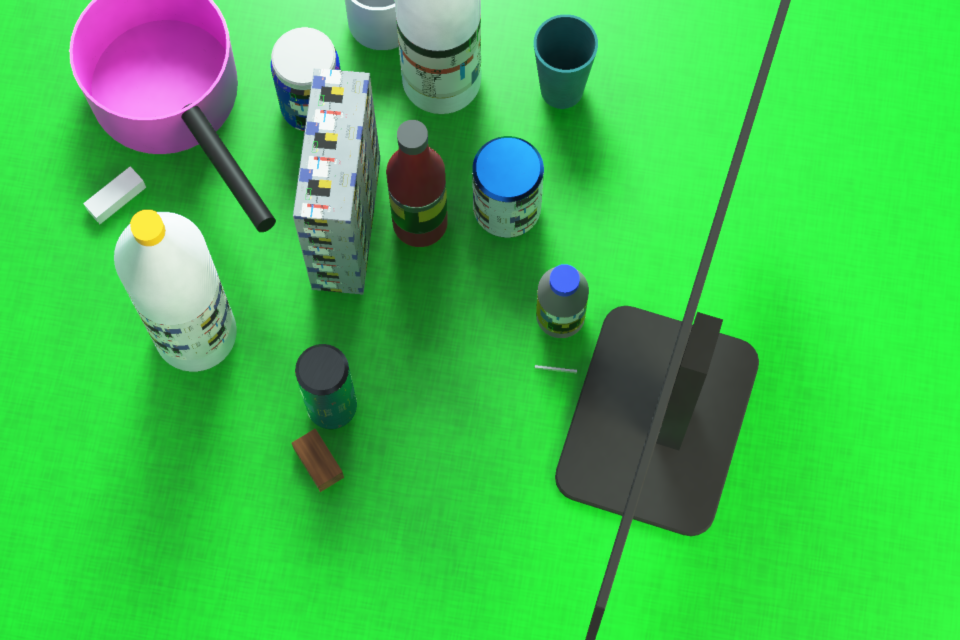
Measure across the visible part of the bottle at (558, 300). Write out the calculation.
Physical size ≈ 5.1 cm
Edges: (537, 298), (586, 303)
Size in pixels = √((586 - 537)² + (303 - 298)²) = 49 px
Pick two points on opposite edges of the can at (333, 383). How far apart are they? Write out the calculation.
Physical size ≈ 5.0 cm
Edges: (302, 394), (351, 378)
Size in pixels = √((351 - 302)² + (394 - 378)²) = 52 px
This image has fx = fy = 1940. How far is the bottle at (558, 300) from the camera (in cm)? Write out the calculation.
Depth = focal length × physical size / size in pixels = 1940 × 5.1 / 49 = 201.9 cm
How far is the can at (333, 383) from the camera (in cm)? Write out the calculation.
Depth = focal length × physical size / size in pixels = 1940 × 5.0 / 52 = 186.5 cm
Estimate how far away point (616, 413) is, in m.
2.03
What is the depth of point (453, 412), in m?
2.04
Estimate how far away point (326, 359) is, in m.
1.92
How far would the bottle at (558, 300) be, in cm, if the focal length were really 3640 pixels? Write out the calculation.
Depth = focal length × physical size / size in pixels = 3640 × 5.1 / 49 = 378.9 cm
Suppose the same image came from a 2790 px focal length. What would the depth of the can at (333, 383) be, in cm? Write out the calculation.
Depth = focal length × physical size / size in pixels = 2790 × 5.0 / 52 = 268.3 cm
